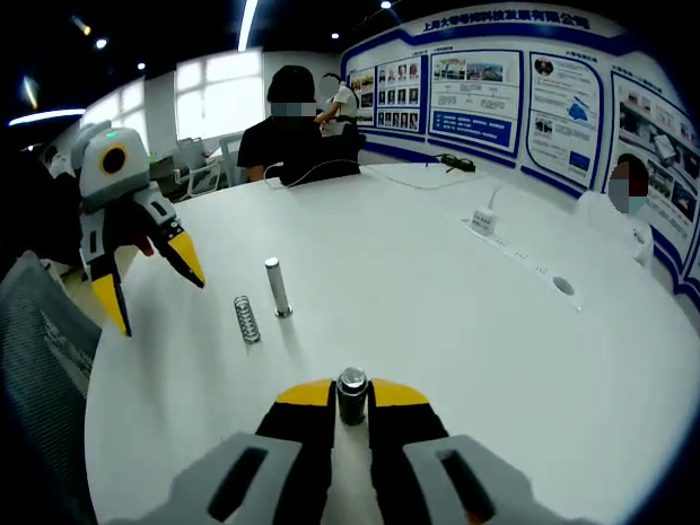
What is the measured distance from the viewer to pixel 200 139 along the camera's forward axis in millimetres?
3161

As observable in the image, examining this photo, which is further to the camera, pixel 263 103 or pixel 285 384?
pixel 263 103

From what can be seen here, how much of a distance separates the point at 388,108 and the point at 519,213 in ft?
10.417

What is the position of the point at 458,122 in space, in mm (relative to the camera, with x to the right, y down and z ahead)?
(1124, -1468, 1978)

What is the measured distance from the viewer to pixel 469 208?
0.451 metres

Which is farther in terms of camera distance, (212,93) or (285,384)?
(212,93)

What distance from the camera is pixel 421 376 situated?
15.7 centimetres

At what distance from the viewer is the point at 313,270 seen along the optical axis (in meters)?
0.268

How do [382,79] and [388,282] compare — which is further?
[382,79]

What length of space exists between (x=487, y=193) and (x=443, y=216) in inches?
11.12

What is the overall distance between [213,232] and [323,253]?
21.7 cm

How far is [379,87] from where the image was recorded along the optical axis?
283.7cm

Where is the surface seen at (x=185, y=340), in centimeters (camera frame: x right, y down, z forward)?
(-15.5, 7.2, 17.6)

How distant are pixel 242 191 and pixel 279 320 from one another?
47.6cm

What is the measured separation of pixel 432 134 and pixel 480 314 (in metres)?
2.788

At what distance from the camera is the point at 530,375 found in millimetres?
142

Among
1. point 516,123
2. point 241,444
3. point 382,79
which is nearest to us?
point 241,444

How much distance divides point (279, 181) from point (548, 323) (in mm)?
660

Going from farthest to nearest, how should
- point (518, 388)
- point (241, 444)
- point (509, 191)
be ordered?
point (509, 191), point (518, 388), point (241, 444)

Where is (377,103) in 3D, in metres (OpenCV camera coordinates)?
(0.411, -2.427, 3.020)

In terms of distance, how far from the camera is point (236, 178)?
1.084 metres

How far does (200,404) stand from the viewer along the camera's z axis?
0.419 feet

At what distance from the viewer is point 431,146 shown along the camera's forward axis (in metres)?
2.452
